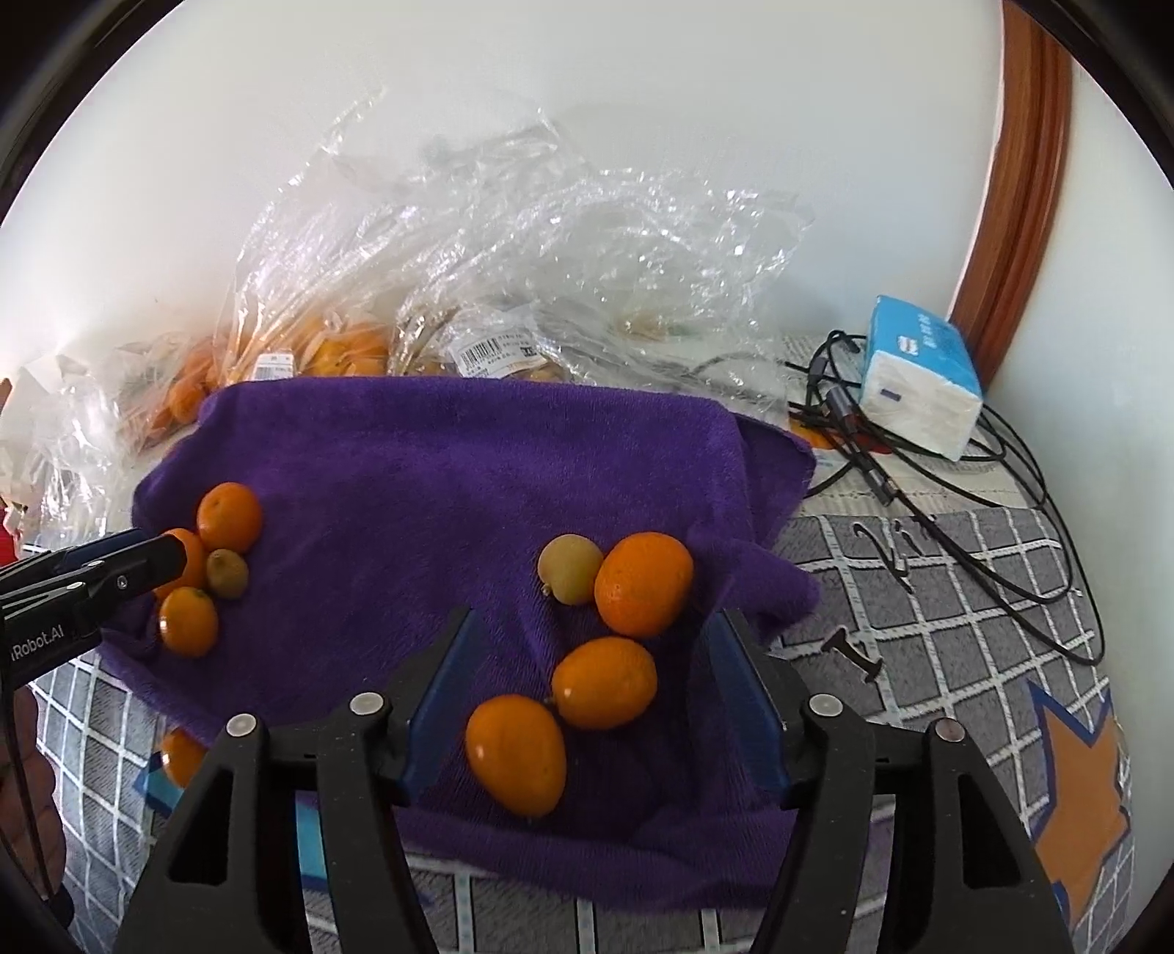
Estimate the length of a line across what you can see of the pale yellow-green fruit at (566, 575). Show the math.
Actual size ~ 2.7 cm
Opposite edges: (559, 601), (577, 535)
Size in pixels = sqrt((577 - 559)**2 + (601 - 535)**2) = 68 px
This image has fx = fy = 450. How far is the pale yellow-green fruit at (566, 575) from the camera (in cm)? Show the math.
Depth = focal length * actual size / size in pixels = 450 * 2.7 / 68 = 17.9 cm
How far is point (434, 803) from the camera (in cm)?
12.6
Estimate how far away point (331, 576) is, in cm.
18.5
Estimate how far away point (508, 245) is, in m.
0.261
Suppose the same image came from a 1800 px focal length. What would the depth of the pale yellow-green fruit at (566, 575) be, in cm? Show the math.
Depth = focal length * actual size / size in pixels = 1800 * 2.7 / 68 = 71.5 cm
